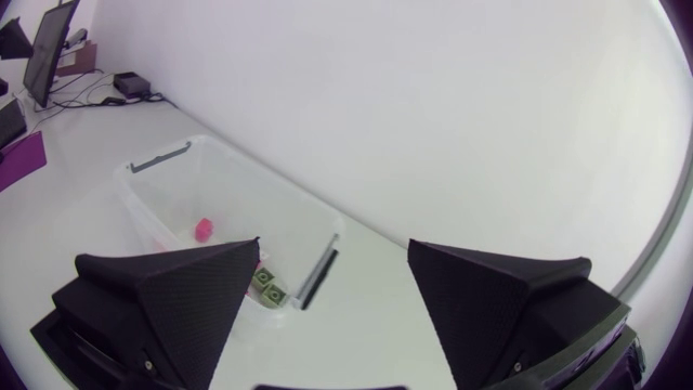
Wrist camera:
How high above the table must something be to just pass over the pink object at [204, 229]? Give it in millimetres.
32 millimeters
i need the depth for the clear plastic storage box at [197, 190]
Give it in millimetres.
400 millimeters
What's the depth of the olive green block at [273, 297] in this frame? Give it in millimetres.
346 millimeters
